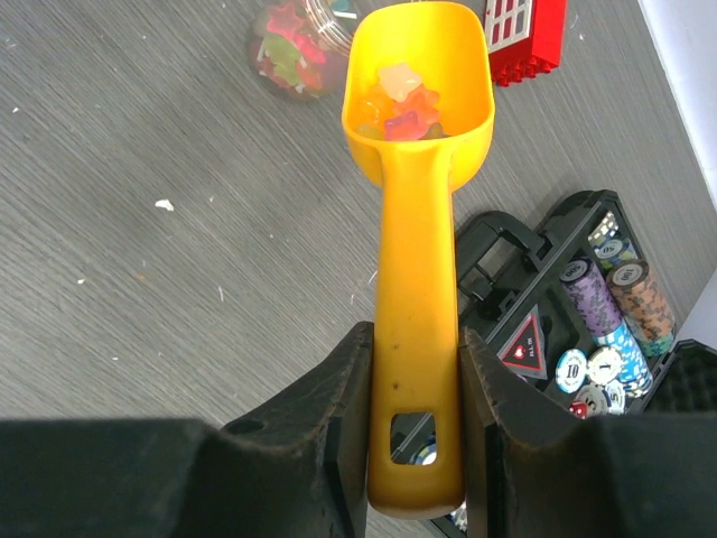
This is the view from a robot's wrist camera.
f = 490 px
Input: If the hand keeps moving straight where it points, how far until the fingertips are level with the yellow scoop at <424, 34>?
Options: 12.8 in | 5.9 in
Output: 5.9 in
